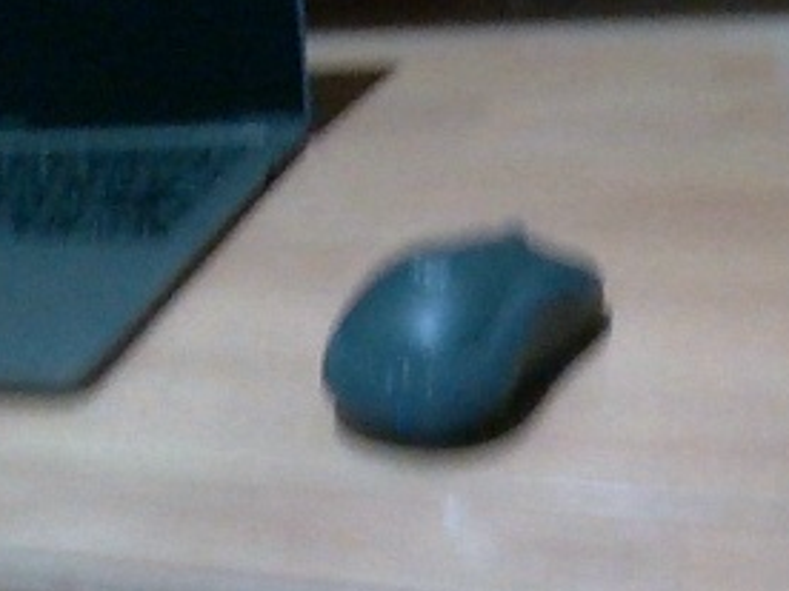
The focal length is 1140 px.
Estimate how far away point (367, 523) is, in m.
0.286
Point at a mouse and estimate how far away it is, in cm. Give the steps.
Position in the image: (458, 338)
Endpoints: (362, 436), (545, 243)
Span in the image = sqrt((545 - 362)**2 + (436 - 243)**2) = 266 px
Physical span ~ 7.5 cm
Depth = focal length * physical span / span in the image = 1140 * 7.5 / 266 = 32.1 cm
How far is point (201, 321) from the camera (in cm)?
37.8
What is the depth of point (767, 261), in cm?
38.1
